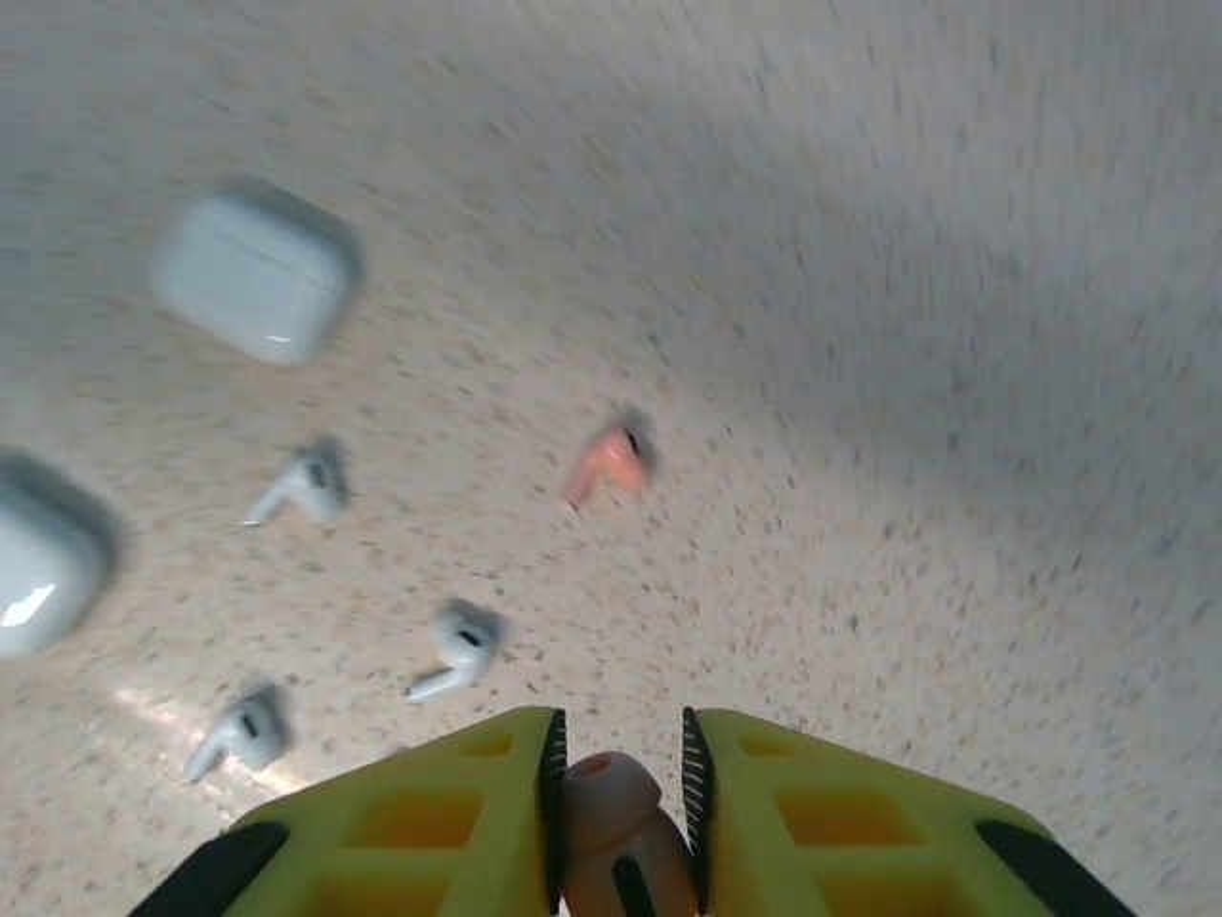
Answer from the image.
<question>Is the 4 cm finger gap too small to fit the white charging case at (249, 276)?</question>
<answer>Yes</answer>
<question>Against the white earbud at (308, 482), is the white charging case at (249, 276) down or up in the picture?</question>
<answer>Up</answer>
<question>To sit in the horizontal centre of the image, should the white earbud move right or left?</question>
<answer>Right</answer>
